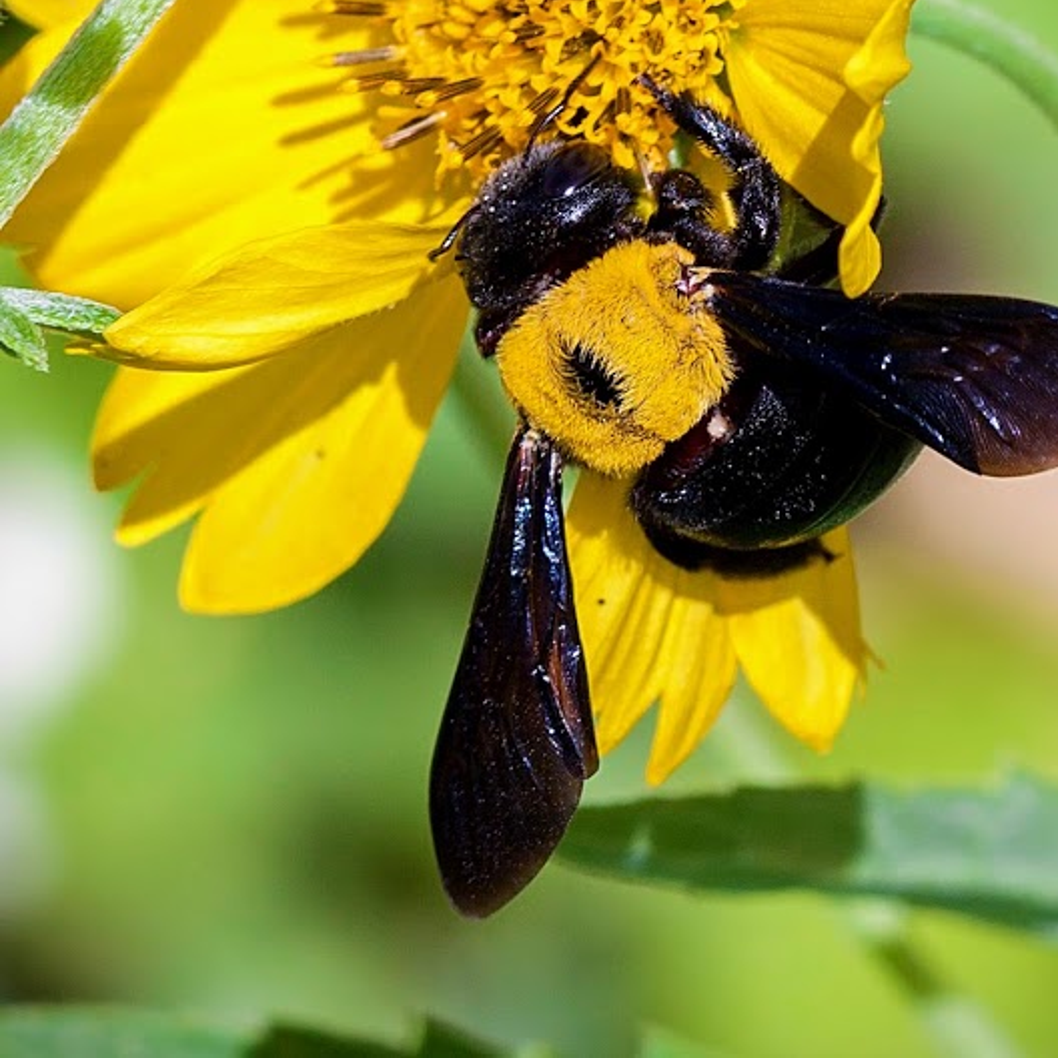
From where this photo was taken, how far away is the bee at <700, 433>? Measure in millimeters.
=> 148 millimeters
